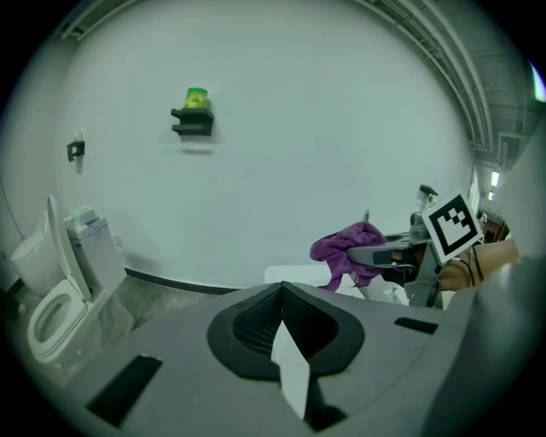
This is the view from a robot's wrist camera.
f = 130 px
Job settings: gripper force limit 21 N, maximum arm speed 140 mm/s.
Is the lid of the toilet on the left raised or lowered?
Raised
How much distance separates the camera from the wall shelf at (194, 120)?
approximately 43.8 cm
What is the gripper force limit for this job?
The gripper force limit is 21 N.
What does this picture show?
A fisheye view of a pale-walled bathroom with a white toilet on the left, a small black wall shelf holding a green and yellow item, and a gripper with a square black-and-white marker near a purple cloth on the right.
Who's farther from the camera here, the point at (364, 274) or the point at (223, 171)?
the point at (223, 171)
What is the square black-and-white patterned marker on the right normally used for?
It lets a camera track the position and orientation of the thing it is attached to.
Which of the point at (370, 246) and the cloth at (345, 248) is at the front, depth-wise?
the point at (370, 246)
